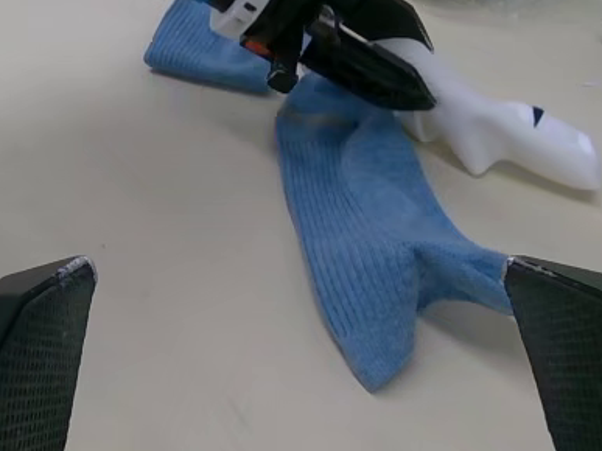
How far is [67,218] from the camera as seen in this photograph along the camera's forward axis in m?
0.271

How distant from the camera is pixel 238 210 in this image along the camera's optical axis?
0.288 metres

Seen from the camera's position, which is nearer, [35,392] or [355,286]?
[35,392]

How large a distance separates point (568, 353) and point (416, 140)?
257mm

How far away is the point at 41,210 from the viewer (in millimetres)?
272

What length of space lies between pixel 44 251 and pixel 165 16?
0.186 m

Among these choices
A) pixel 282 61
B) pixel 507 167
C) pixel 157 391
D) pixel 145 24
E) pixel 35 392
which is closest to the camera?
pixel 35 392

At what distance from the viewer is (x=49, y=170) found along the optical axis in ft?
0.958

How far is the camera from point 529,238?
30.2 cm

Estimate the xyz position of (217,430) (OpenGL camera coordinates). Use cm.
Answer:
(-3.0, -7.2, -21.3)

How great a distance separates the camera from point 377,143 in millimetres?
315

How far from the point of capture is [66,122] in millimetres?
319

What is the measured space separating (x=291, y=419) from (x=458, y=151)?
0.561ft

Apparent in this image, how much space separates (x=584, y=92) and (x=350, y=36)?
0.205 m

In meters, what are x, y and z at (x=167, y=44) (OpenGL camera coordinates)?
(-0.081, 0.109, -0.360)

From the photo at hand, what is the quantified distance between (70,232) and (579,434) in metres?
0.230

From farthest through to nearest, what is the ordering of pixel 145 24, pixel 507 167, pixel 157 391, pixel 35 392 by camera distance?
pixel 145 24, pixel 507 167, pixel 157 391, pixel 35 392

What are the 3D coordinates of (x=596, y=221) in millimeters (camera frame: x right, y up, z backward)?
(148, 2, -318)

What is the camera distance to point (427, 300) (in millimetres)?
253

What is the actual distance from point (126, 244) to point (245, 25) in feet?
0.364

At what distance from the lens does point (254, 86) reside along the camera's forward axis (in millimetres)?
355

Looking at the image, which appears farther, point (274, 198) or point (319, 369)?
point (274, 198)
